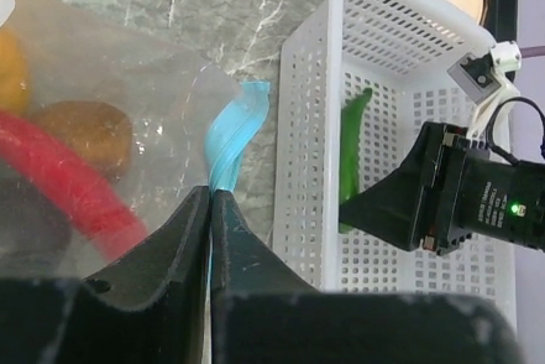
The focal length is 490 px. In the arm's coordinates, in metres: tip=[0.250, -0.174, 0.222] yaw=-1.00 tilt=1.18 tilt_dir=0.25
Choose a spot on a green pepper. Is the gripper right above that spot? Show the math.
Green pepper: pixel (352, 110)
Where the gripper would land: (22, 214)
Gap right in the picture ≈ 0.303 m
Gap up in the picture ≈ 0.115 m
Picture right, in the arm's axes = (cos(yaw), sin(yaw)) = (cos(-1.00), sin(-1.00)) = (0.540, -0.841)
Picture up, in the arm's axes = (-sin(yaw), cos(yaw)) = (0.841, 0.540)
Move = gap right × picture right + gap up × picture up = 0.303 × (0.540, -0.841) + 0.115 × (0.841, 0.540) = (0.260, -0.193) m
Goal = tip + move = (0.250, -0.174) + (0.260, -0.193) = (0.510, -0.367) m
Distance to move = √(0.260² + (-0.193)²) = 0.324 m
Lined up (within 0.02 m)? 0.324 ≥ 0.02, so no
